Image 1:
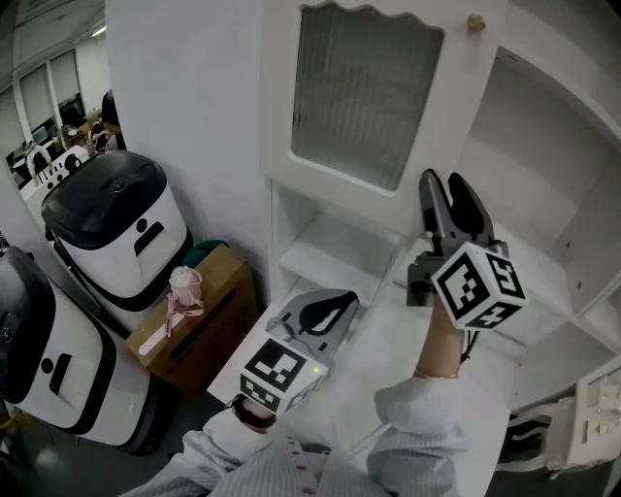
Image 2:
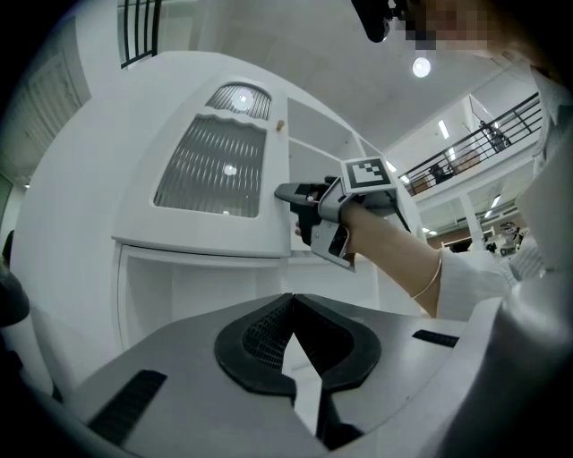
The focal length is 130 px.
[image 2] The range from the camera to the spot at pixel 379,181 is 0.151 m.
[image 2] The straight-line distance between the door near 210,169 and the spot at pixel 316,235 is 0.222 m.
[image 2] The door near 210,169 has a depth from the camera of 0.220 m.
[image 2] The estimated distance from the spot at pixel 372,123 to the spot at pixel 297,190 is 4.657 m.
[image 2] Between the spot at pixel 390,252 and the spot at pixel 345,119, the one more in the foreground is the spot at pixel 390,252.
